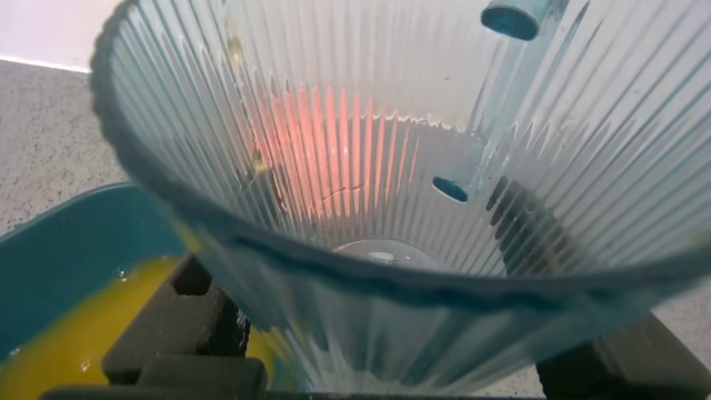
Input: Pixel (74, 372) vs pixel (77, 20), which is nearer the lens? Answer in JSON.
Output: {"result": "pixel (74, 372)"}
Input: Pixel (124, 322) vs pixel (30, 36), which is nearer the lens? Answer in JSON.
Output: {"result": "pixel (124, 322)"}
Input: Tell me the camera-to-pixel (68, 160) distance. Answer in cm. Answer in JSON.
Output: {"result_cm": 37.0}
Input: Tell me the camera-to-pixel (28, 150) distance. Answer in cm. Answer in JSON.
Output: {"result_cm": 37.2}
